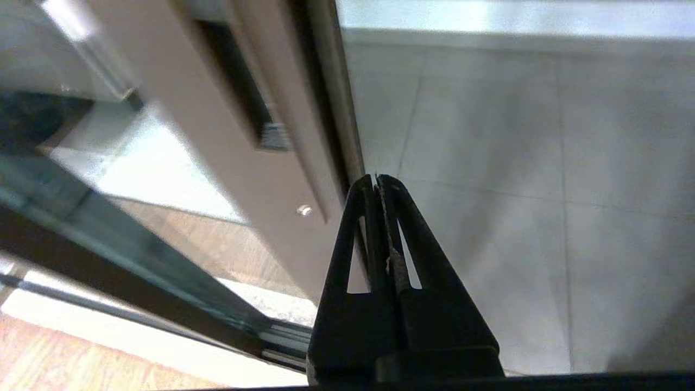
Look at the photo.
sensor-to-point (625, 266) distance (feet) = 3.9
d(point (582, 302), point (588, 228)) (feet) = 0.9
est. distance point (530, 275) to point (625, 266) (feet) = 1.0
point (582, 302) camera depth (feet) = 3.8
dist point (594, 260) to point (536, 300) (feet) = 0.8
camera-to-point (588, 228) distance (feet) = 4.1
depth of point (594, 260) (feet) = 3.9
